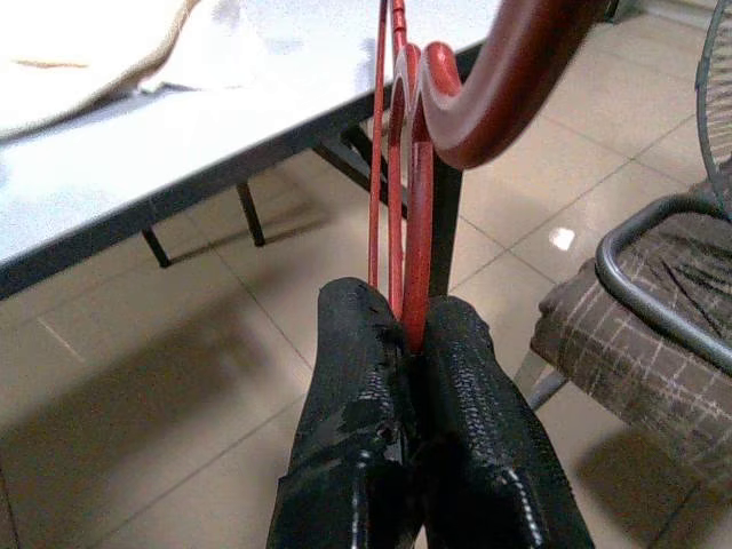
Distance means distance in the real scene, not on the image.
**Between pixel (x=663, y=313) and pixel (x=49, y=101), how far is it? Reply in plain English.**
565mm or so.

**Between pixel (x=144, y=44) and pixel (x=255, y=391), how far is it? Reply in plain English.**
779mm or so.

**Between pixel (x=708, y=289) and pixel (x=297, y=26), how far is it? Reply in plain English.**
528mm or so.

